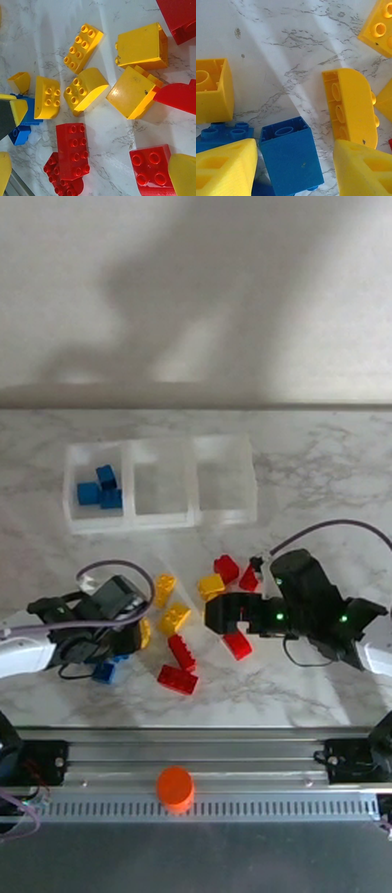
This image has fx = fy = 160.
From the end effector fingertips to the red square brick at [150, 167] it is 7.1 centimetres.
